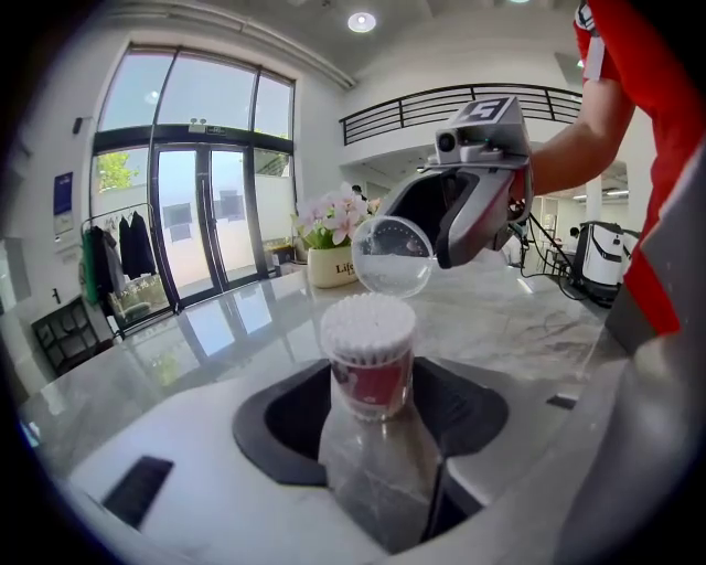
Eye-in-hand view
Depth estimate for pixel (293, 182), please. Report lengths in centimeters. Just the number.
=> 280
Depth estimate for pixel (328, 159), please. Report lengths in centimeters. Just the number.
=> 305
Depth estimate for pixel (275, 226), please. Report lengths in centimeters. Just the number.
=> 270
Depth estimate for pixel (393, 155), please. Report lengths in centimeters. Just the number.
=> 295
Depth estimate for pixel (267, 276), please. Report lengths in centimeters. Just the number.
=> 270
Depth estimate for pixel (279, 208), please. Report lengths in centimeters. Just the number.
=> 270
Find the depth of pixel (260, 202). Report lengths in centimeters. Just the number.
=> 241
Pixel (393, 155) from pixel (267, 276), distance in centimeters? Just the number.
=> 343
